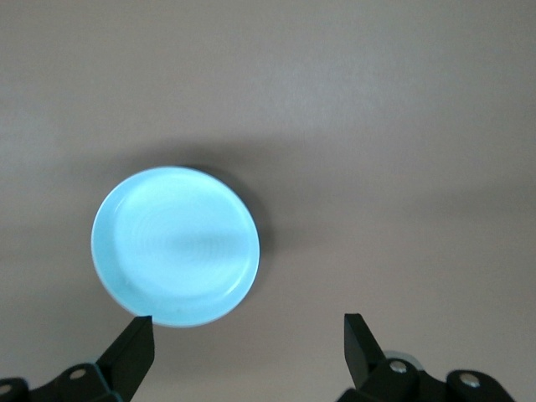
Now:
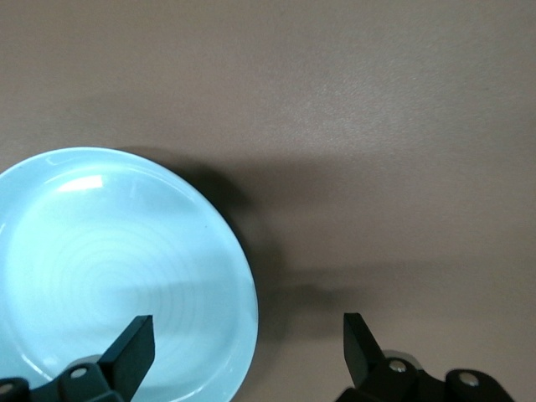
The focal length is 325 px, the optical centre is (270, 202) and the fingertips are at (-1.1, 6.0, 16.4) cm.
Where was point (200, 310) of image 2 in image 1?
[227, 247]
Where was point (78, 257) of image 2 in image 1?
[157, 223]
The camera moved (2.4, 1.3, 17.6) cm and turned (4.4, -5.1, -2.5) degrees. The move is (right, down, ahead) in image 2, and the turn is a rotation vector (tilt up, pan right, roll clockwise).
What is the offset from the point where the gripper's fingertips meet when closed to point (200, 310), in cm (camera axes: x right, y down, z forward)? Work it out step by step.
In image 1: (227, 247)
Lens distortion: small
Corrected for the turn = (227, 247) rotated by (-4.4, 5.1, 2.5) degrees = (253, 271)
Disparity in x = 253 - 200 = 53 px
Pixels from centre = 253 - 270 = -17 px
Depth = (focal length * move right - pixels from centre * move ahead) / disparity = (325 * 2.4 - (-17) * 17.6) / 53 = (780 - (-299.2)) / 53 = 1079.2 / 53 = 20.4 cm
Right of the camera = (x - centre x) * depth / focal length = (200 - 270) * 20.4 / 325 = -4.4 cm
Down from the camera = (y - centre y) * depth / focal length = (310 - 202) * 20.4 / 325 = 6.8 cm
Offset = (right, down, depth) - fingertips = (-4.4, 6.8, 20.4) - (-1.1, 6.0, 16.4) = (-3.3, 0.8, 4.0) cm
Between the fingers? no
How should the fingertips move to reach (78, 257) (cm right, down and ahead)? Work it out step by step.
In image 1: (157, 223)
Lens distortion: small
Corrected for the turn = (157, 223) rotated by (-4.4, 5.1, 2.5) degrees = (187, 243)
Disparity in x = 187 - 78 = 109 px
Pixels from centre = 187 - 270 = -83 px
Depth = (focal length * move right - pixels from centre * move ahead) / disparity = (325 * 2.4 - (-83) * 17.6) / 109 = (780 - (-1460.8)) / 109 = 2240.8 / 109 = 20.6 cm
Right of the camera = (x - centre x) * depth / focal length = (78 - 270) * 20.6 / 325 = -12.2 cm
Down from the camera = (y - centre y) * depth / focal length = (257 - 202) * 20.6 / 325 = 3.5 cm
Offset = (right, down, depth) - fingertips = (-12.2, 3.5, 20.6) - (-1.1, 6.0, 16.4) = (-11.1, -2.5, 4.2) cm
Between the fingers? no
